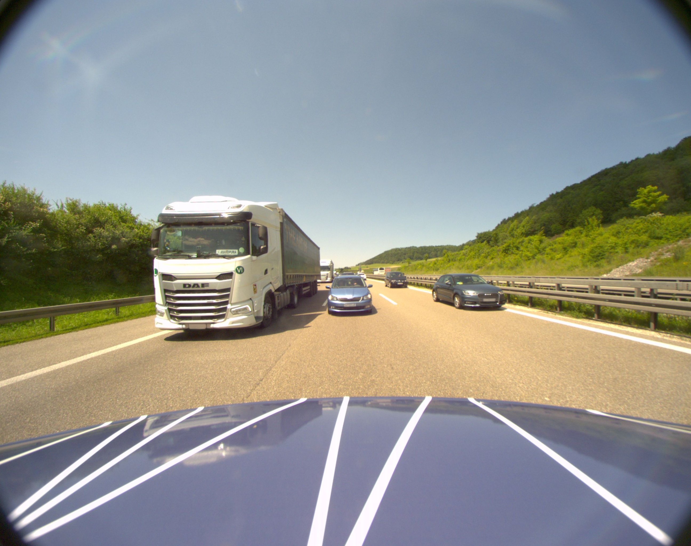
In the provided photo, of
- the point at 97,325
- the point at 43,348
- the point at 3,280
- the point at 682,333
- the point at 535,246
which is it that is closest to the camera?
the point at 682,333

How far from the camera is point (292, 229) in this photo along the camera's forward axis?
10850 mm

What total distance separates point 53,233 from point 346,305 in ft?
45.9

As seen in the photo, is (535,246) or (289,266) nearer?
(289,266)

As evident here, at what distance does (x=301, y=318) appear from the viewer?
9.18m

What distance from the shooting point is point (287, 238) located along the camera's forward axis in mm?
9608

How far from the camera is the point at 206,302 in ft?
19.2

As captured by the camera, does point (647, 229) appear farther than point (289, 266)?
Yes

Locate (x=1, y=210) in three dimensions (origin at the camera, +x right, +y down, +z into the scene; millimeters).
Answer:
(-13099, -2469, 9195)

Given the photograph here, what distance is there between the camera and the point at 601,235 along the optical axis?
3724cm

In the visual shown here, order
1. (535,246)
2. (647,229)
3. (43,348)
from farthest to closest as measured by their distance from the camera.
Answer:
1. (535,246)
2. (647,229)
3. (43,348)

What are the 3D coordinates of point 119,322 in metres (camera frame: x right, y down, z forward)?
(-8.25, 1.71, 8.82)

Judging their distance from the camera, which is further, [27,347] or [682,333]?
[27,347]

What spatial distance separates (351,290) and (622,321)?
789cm

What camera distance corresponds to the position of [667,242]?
2793 cm

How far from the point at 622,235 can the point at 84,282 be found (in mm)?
54421

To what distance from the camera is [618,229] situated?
3534 centimetres

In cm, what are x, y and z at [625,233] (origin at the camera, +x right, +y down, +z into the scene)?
(3921, -593, 3422)

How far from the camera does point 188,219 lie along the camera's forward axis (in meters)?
5.90

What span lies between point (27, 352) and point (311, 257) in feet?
41.1

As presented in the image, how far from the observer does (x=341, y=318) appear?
8855mm

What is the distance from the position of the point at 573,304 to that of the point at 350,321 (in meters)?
7.02

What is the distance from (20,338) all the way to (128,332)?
8.08 ft
